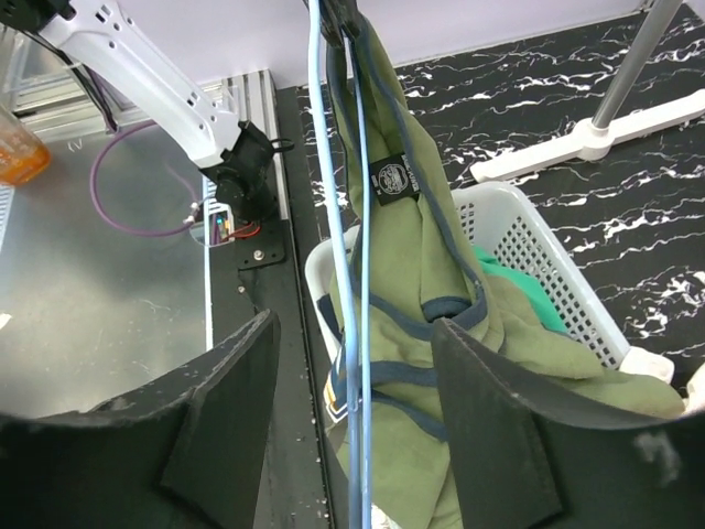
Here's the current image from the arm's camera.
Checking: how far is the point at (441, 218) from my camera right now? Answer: The distance between the lens and the point at (441, 218) is 14.1 in.
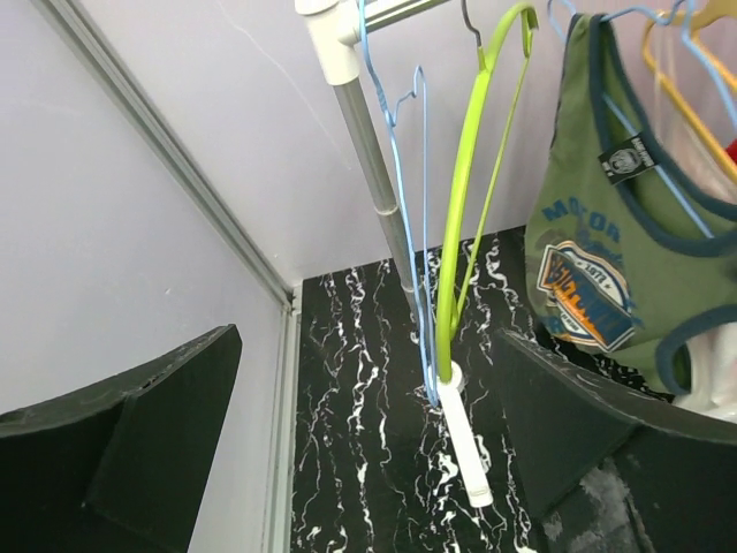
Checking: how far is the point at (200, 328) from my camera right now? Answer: The distance between the lens and the point at (200, 328) is 25.9 in.
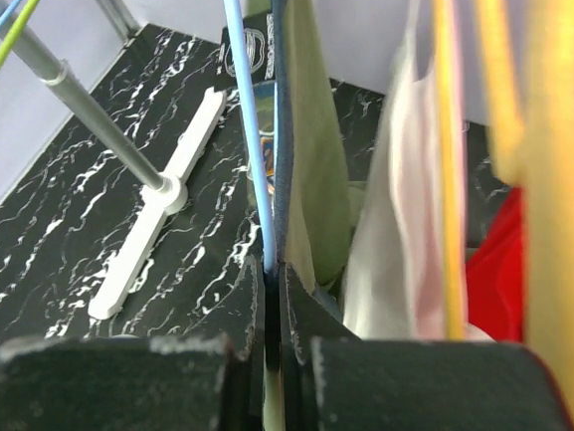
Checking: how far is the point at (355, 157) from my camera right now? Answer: The distance between the lens and the point at (355, 157) is 21.7 in.
